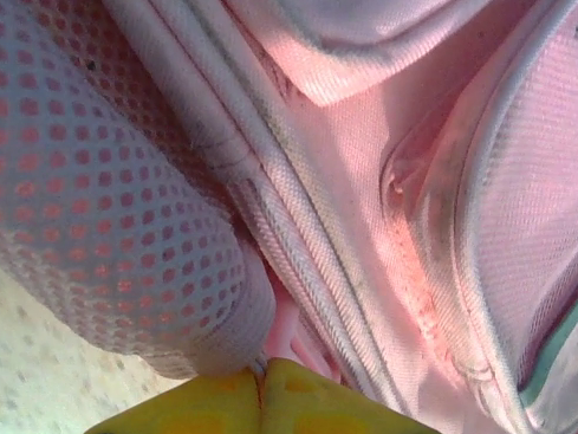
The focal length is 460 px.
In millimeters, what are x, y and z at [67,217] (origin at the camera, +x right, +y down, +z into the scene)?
(-28, 0, 56)

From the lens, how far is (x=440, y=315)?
12.0 centimetres

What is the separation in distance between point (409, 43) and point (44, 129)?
6.4 centimetres

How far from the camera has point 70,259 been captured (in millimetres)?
58

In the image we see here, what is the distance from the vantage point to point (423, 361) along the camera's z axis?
128mm

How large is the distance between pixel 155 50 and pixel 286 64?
2.2 cm

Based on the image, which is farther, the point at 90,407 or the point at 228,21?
the point at 90,407

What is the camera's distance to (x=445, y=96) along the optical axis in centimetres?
11.1

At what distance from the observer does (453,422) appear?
0.498 feet

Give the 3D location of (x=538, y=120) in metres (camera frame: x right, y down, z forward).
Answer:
(0.060, -0.023, 0.116)

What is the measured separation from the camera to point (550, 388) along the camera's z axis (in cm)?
14.7

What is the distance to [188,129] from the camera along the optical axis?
0.251 ft

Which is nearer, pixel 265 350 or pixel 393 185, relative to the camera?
pixel 265 350

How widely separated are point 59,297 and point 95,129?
0.02 m

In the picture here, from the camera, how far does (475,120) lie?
0.10m

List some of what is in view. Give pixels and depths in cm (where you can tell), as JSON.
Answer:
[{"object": "mesh pocket", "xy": [54, 149]}, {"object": "backpack", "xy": [372, 173], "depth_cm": 10.4}]

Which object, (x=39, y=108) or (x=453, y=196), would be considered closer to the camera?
(x=39, y=108)
